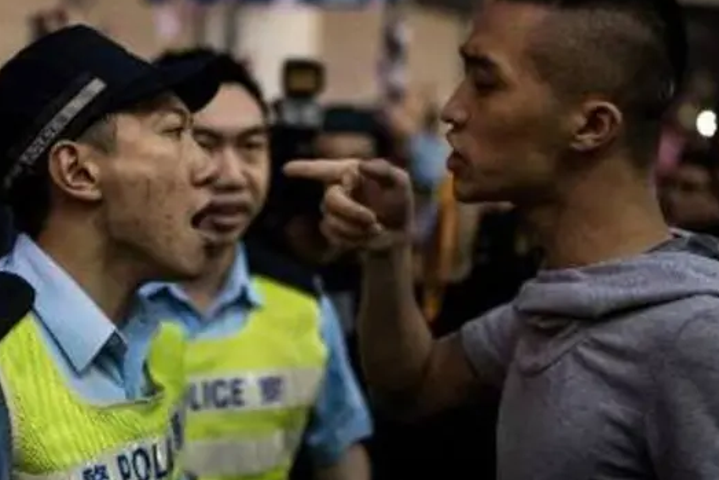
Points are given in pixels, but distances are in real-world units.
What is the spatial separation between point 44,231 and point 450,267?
3519 mm

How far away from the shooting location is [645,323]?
7.79 feet

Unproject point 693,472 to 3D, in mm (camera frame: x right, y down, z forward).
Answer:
(420, 292, 2258)

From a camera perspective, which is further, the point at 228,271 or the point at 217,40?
the point at 217,40

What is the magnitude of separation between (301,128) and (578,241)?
12.3 ft

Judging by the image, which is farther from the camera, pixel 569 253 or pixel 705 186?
pixel 705 186

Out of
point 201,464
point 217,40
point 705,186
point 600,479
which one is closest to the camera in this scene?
point 600,479

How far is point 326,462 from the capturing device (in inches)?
165

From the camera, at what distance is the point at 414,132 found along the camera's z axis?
427 inches

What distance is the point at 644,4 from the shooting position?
257cm

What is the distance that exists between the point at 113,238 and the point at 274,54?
461 inches

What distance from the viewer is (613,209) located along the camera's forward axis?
2.58m

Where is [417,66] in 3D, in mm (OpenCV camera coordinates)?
(568, -1702, 17547)

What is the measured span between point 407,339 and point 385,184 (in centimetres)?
28

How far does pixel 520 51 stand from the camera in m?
2.58

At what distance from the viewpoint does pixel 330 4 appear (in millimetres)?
9463

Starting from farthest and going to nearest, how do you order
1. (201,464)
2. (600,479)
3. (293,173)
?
(201,464) → (293,173) → (600,479)

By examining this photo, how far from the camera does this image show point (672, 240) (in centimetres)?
258

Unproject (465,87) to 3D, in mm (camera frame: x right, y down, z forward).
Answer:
(157, -227, 2657)

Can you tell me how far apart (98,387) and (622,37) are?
93 cm

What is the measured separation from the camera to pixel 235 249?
4.02 metres

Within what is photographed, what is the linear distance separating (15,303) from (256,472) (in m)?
1.34

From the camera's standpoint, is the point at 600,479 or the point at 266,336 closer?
the point at 600,479
